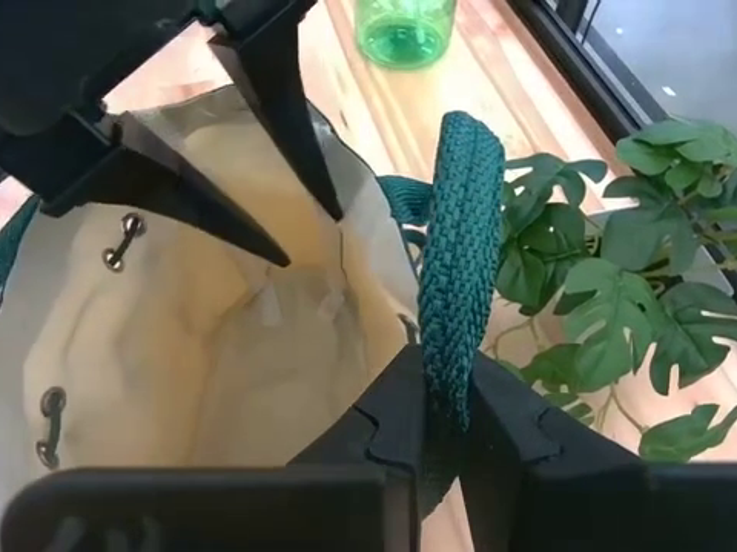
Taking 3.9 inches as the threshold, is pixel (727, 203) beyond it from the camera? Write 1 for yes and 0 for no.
1

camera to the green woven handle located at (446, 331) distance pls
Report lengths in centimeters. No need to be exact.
9 centimeters.

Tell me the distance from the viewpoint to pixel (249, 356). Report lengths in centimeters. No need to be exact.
29 centimeters.

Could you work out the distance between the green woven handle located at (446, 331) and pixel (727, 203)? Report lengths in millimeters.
202 millimeters.

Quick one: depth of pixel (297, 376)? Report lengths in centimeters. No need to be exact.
28 centimeters.

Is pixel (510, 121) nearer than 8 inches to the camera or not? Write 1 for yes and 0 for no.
0

